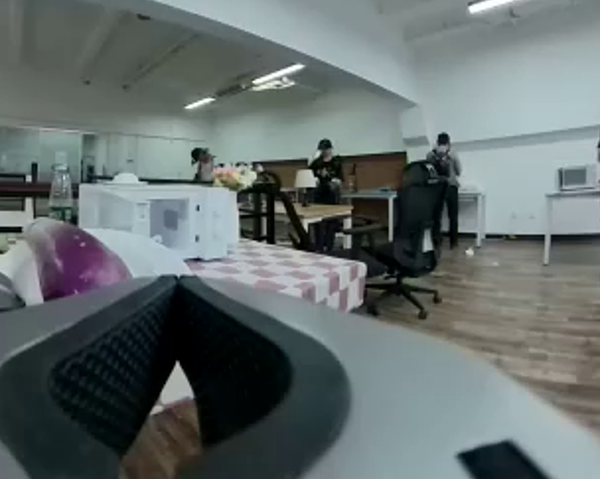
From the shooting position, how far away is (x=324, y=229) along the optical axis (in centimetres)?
279.4

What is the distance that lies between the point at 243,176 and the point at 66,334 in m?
1.26

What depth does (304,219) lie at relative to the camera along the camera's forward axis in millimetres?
2408

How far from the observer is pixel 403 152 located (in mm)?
5038

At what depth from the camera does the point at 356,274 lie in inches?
43.07

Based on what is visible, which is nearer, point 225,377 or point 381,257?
point 225,377

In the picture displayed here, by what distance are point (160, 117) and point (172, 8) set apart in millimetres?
3577

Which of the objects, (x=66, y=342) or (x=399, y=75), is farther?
(x=399, y=75)

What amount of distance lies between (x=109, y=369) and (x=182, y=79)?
5551mm

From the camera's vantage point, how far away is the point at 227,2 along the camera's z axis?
1.67 meters

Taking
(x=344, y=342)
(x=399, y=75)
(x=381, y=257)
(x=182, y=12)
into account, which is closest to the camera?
(x=344, y=342)

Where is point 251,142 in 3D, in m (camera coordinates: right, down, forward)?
(-0.827, -1.744, 5.295)

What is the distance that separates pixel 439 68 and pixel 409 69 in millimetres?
455

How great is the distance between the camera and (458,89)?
414.7 centimetres

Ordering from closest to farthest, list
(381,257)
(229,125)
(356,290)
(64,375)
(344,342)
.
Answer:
(64,375), (344,342), (356,290), (381,257), (229,125)

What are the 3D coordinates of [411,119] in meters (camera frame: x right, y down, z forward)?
(1.887, -1.789, 4.742)

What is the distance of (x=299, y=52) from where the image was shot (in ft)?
7.76

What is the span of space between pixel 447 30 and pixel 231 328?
5318 mm

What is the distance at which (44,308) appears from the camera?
2.63 inches

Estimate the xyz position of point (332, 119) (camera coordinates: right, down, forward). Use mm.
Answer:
(683, -2116, 5329)

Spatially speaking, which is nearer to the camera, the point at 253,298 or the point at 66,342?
the point at 66,342

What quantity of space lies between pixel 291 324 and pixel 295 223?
6.599ft

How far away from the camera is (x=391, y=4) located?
3493 millimetres
